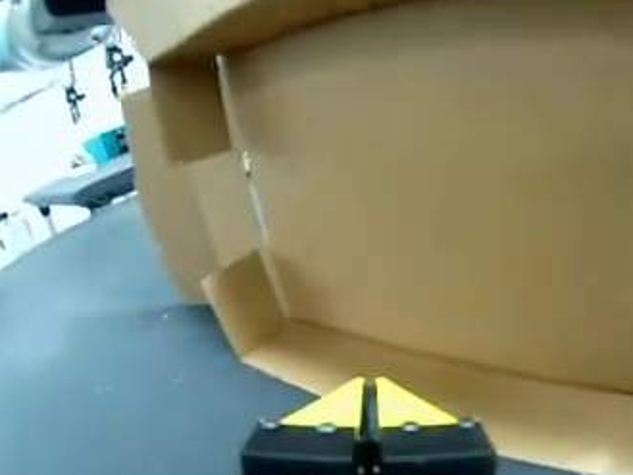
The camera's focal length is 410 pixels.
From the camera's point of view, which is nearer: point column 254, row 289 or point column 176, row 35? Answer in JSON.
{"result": "point column 176, row 35"}

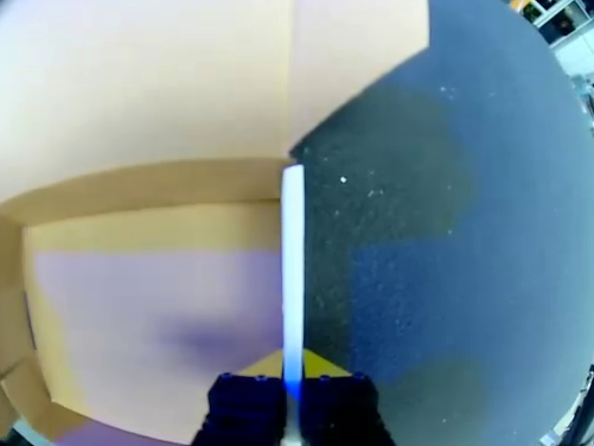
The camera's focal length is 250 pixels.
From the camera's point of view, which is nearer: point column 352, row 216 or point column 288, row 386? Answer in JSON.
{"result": "point column 288, row 386"}

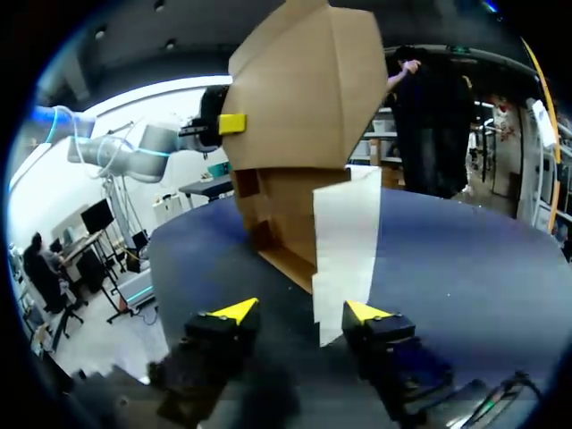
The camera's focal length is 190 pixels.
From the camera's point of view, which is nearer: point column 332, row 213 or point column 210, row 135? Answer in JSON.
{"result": "point column 332, row 213"}

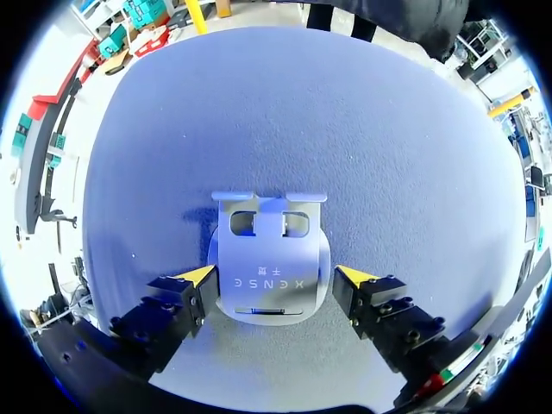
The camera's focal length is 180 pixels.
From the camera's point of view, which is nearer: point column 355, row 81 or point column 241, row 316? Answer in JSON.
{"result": "point column 241, row 316"}

